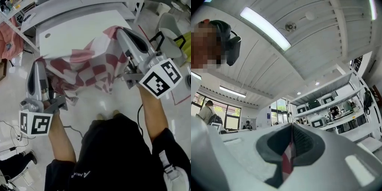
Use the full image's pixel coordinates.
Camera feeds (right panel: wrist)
1. What distance is point (284, 80) from the camera at, in feet?
I'd estimate 7.9 ft.
2. Need to know if point (330, 70) is further from the camera than point (261, 99).
No.
3. Tell me how far into the scene point (317, 76) sits, measured from the camera. Answer in feet.
Close to 6.4 ft.
4. Point (264, 107) — depth, in feet?
13.0 ft, roughly.
5. distance from camera to point (309, 72), in feet?
The depth is 6.9 ft.
6. How far do you reckon point (309, 72) is from point (317, 76), in feet?
The distance is about 1.3 ft.
